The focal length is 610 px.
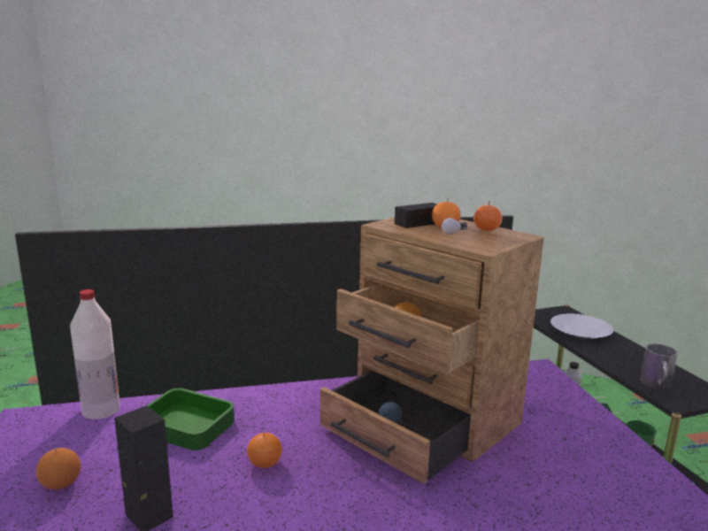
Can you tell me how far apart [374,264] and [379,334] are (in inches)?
7.84

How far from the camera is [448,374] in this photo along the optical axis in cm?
130.5

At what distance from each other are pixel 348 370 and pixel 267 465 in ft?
2.616

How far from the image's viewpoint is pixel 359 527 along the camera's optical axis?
113.2cm

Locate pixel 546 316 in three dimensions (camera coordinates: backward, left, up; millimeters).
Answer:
(-2027, -645, -170)

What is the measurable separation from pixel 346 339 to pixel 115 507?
0.973m

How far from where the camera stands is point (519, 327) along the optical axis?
1349mm

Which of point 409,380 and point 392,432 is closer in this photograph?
point 392,432

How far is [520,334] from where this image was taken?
1360mm

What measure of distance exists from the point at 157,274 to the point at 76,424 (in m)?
0.512

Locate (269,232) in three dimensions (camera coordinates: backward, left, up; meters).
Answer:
(-1.842, 0.257, 0.101)

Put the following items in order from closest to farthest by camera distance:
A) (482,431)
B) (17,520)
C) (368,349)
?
(17,520) < (482,431) < (368,349)

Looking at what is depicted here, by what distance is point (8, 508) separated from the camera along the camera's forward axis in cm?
116.1

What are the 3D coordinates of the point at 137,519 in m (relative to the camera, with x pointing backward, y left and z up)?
(-1.106, 0.395, -0.465)

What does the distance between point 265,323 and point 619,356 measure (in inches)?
42.13

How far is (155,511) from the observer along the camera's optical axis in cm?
111.2

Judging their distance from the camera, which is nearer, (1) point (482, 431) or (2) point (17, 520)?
(2) point (17, 520)

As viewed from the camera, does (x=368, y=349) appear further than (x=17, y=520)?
Yes

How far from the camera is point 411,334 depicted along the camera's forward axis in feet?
4.059

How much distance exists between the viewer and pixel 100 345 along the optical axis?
1414 millimetres

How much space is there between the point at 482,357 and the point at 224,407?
2.105 ft

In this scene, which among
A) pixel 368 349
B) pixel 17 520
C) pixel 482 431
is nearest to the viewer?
pixel 17 520

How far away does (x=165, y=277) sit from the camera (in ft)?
5.949
